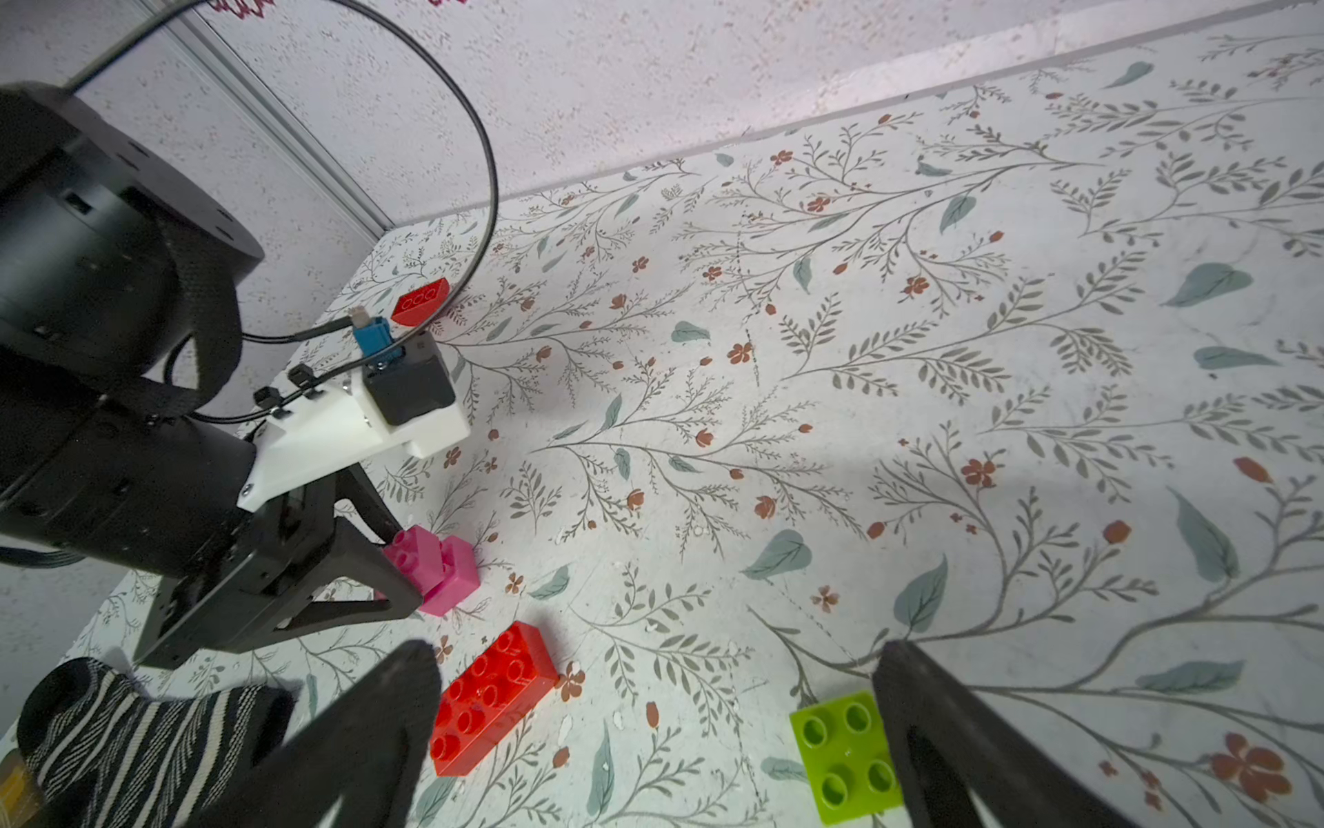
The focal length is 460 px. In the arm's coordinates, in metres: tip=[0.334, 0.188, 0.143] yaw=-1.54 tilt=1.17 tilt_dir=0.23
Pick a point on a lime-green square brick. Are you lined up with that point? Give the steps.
Lime-green square brick: at (847, 753)
Going straight down, the gripper lands at: (792, 734)
Offset right in the image ≈ 0.022 m
Offset up in the image ≈ -0.008 m
Image right, in the arm's axes = (cos(yaw), sin(yaw)) = (cos(-1.54), sin(-1.54)) = (0.031, -1.000)
Image up, in the arm's axes = (-sin(yaw), cos(yaw)) = (1.000, 0.031)
Move = offset right × image right + offset up × image up = 0.022 × (0.031, -1.000) + (-0.008) × (1.000, 0.031) = (-0.007, -0.022) m
Target = tip + move = (0.334, 0.188) + (-0.007, -0.022) = (0.327, 0.166) m
Length of the move = √((-0.007)² + (-0.022)²) = 0.023 m
Lined up (within 0.02 m)? 0.023 ≥ 0.02, so no
